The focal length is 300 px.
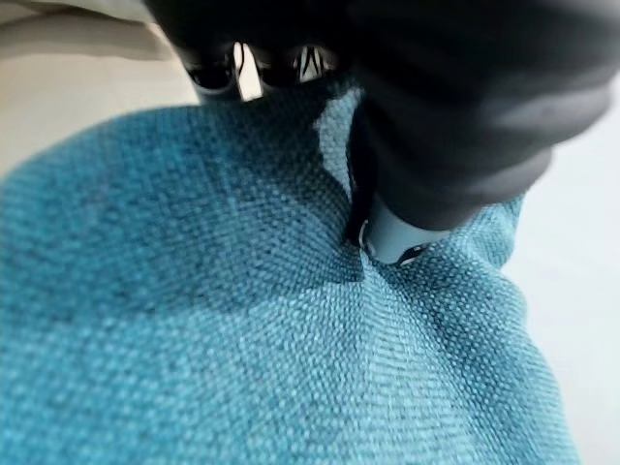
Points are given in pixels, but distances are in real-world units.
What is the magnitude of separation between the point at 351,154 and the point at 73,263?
0.245 feet

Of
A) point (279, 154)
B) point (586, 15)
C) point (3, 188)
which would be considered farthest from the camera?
point (279, 154)

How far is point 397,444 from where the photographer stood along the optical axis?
3.38 inches

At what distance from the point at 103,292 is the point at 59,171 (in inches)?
1.07

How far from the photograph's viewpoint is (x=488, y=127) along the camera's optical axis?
1.94 inches

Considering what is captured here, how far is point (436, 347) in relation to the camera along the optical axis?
3.86 inches

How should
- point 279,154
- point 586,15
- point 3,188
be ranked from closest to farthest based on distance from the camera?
point 586,15, point 3,188, point 279,154

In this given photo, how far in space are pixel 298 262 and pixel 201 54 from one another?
6.3 centimetres

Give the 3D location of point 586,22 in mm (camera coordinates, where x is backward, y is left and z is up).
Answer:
(-37, -34, 28)

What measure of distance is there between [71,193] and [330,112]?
0.068 meters

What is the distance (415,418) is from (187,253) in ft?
0.259

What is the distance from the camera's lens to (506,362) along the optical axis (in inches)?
3.72

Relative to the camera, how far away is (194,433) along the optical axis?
0.062 m

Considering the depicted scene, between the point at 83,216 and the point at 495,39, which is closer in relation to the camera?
the point at 495,39

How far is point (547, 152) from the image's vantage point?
60mm

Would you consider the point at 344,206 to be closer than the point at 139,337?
No

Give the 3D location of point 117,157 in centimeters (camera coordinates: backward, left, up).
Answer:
(-6.9, 4.5, 2.1)

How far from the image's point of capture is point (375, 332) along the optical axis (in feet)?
0.311

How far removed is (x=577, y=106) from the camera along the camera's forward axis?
1.90 inches

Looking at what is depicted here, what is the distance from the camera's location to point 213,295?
0.242ft

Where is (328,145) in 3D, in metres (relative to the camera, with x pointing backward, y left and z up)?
(-0.090, -0.004, 0.031)

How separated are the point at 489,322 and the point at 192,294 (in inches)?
3.47

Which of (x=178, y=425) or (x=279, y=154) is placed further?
(x=279, y=154)
